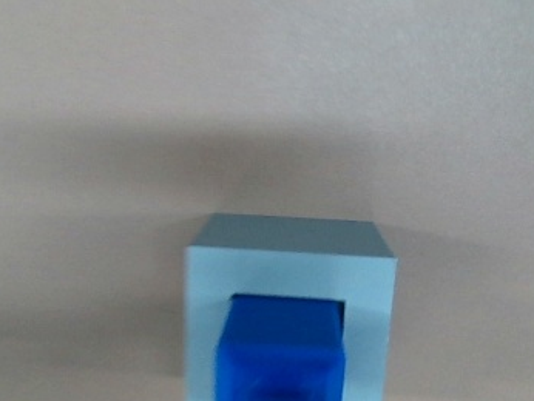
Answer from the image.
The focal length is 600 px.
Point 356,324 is 7.7 centimeters above the work surface.
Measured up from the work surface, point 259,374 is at 13.1 centimeters.
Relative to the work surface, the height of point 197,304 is 7.7 centimeters.
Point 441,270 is 0.0 centimeters above the work surface.
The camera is 32.7 centimeters above the work surface.
